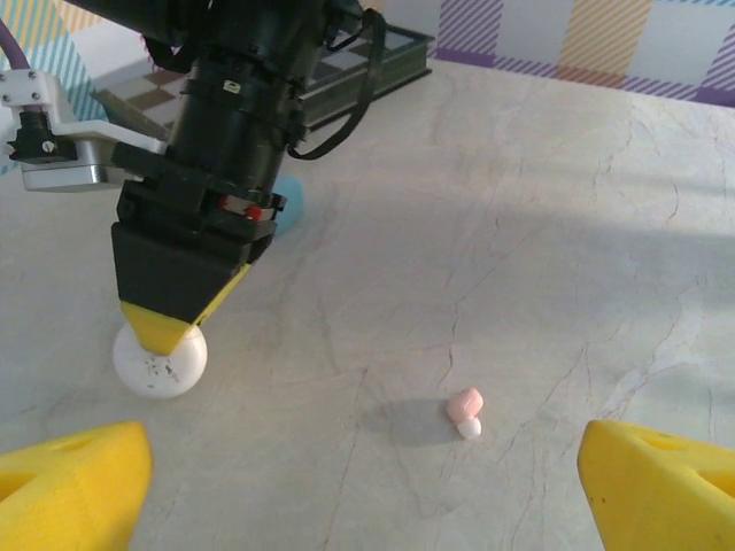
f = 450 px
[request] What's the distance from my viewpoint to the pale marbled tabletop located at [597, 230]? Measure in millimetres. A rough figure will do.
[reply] 361
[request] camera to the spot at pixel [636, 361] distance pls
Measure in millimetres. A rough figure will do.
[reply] 276
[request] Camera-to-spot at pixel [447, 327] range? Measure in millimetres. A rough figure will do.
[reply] 298
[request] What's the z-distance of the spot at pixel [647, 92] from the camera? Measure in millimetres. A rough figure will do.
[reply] 593
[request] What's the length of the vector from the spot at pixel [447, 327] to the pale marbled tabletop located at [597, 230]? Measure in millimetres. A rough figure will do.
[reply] 164
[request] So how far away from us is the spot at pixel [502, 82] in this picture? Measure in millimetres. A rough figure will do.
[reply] 557
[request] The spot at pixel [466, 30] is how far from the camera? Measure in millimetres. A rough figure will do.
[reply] 646
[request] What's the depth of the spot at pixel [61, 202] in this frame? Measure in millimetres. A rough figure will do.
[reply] 408
